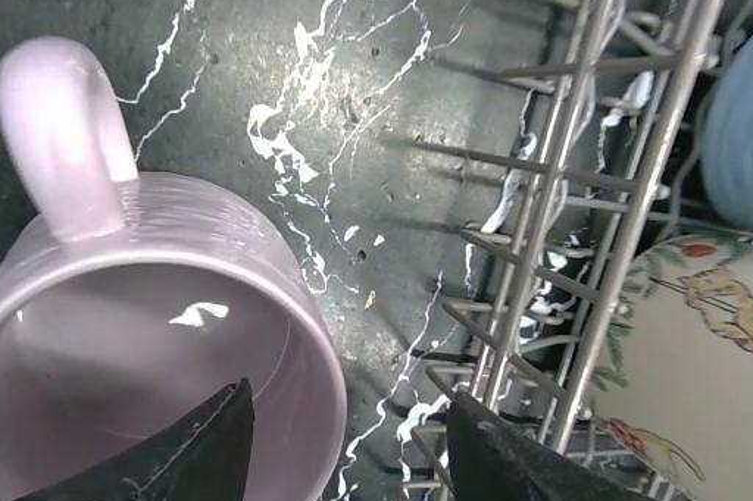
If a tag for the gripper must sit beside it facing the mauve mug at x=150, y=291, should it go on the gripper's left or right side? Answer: left
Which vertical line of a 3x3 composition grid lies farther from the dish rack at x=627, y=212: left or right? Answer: left
